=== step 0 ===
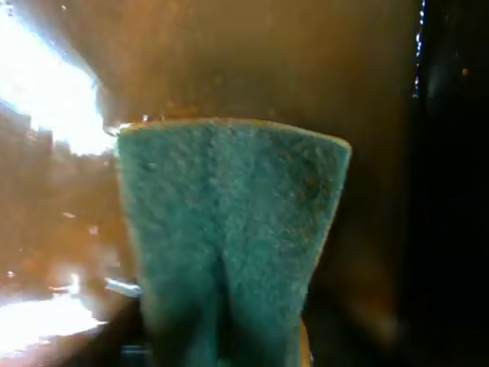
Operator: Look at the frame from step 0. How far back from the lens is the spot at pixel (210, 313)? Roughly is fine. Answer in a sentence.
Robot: The camera is 87 mm from the spot at pixel (210, 313).
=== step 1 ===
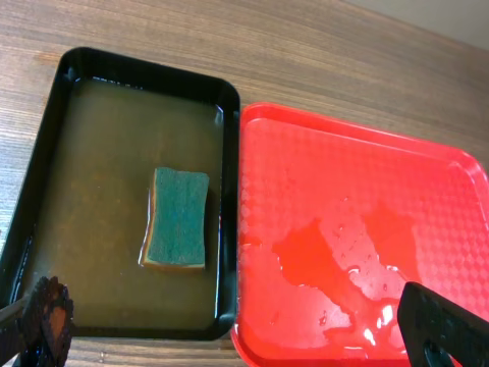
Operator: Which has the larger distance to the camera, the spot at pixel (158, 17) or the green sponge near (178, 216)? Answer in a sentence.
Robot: The farther one is the spot at pixel (158, 17).
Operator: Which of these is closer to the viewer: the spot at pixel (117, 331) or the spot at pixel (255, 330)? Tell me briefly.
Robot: Looks like the spot at pixel (117, 331).
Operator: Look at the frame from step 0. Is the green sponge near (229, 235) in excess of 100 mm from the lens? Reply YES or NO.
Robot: NO
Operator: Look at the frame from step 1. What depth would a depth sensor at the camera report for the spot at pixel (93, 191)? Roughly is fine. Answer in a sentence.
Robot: It's about 309 mm away.
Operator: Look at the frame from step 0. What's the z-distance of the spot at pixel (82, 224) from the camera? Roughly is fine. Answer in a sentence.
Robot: Its depth is about 97 mm.
